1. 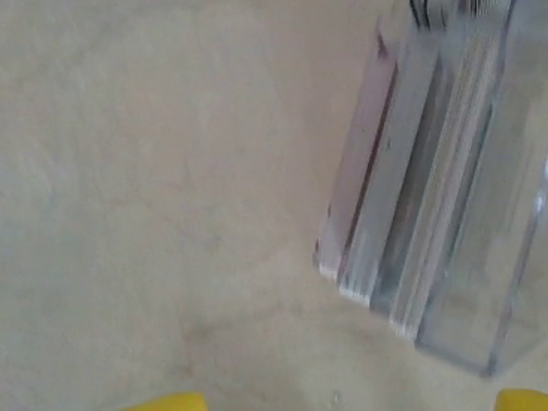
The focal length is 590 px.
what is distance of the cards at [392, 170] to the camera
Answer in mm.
190

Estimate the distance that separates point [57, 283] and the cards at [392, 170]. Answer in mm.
273

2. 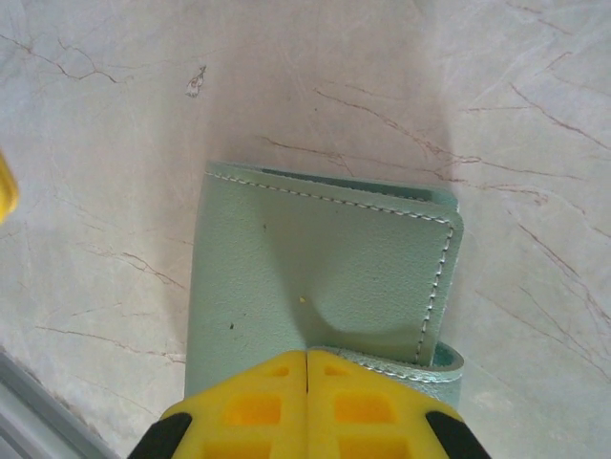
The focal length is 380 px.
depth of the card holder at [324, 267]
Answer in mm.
95

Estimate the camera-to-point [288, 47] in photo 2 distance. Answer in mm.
111

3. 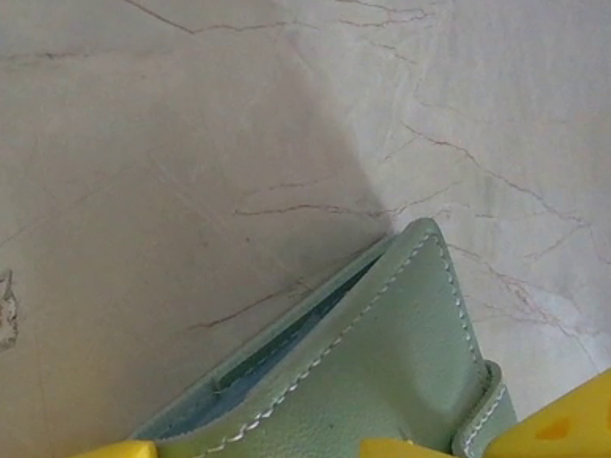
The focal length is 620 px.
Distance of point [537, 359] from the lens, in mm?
193

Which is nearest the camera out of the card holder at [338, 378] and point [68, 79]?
point [68, 79]

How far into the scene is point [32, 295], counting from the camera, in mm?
84

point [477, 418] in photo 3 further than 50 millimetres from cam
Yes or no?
Yes

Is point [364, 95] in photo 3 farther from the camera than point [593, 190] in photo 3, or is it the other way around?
point [593, 190] in photo 3

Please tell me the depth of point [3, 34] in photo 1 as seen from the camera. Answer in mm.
446

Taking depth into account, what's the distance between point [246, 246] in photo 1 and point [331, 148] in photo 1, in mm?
69

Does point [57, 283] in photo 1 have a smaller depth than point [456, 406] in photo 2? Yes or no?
No

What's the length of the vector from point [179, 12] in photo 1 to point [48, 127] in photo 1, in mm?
126

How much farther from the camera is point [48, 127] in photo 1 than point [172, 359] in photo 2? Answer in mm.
261

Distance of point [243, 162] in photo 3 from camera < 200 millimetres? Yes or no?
Yes

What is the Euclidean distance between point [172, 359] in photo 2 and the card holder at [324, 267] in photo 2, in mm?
88

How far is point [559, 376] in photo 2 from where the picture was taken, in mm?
93

